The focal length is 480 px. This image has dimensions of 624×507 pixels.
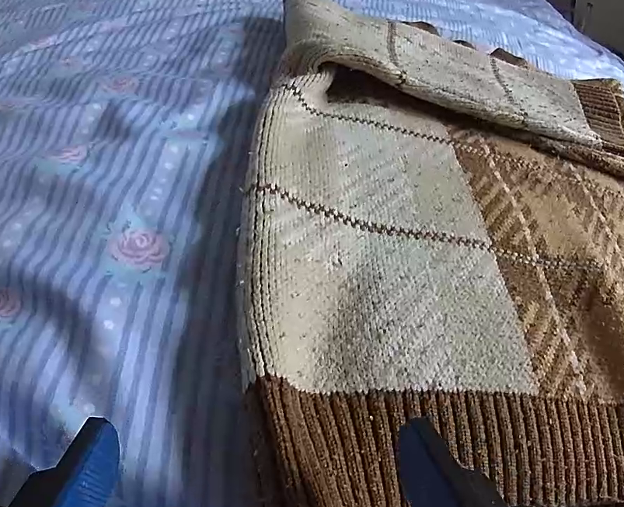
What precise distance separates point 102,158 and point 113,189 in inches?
0.99

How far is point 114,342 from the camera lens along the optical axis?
0.143m

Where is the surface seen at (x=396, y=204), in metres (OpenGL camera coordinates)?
(0.041, 0.024, -0.230)

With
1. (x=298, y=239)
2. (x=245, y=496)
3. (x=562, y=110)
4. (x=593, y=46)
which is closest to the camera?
(x=245, y=496)

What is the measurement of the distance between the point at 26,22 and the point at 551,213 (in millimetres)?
452

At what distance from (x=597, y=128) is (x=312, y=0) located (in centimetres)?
26.6

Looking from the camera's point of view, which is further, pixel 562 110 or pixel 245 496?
pixel 562 110

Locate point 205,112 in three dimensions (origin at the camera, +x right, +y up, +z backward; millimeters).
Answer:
(-58, 80, -256)

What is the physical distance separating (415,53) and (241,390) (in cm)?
31.1

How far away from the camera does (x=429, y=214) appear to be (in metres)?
0.232

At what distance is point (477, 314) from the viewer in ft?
0.630

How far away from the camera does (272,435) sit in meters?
0.123

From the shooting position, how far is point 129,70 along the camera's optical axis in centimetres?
29.0

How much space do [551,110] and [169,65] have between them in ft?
0.988

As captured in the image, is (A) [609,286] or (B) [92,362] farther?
(A) [609,286]

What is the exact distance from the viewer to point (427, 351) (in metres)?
0.171

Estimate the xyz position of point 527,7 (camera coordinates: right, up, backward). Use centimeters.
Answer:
(70.9, 80.1, -128.6)

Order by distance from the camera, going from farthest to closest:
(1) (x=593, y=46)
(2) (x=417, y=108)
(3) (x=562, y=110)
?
(1) (x=593, y=46)
(3) (x=562, y=110)
(2) (x=417, y=108)

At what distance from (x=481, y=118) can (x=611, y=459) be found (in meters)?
0.237

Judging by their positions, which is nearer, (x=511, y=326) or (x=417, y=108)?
(x=511, y=326)

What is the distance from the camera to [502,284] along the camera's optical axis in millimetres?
210

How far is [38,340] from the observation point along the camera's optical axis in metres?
0.137

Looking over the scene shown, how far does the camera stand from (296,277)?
170 mm
